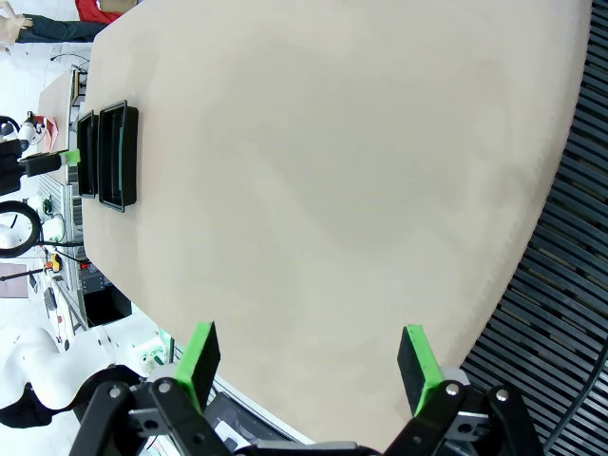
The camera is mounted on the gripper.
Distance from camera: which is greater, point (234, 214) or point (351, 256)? point (234, 214)
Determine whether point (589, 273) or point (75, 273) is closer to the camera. point (589, 273)
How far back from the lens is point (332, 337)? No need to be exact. approx. 32 cm
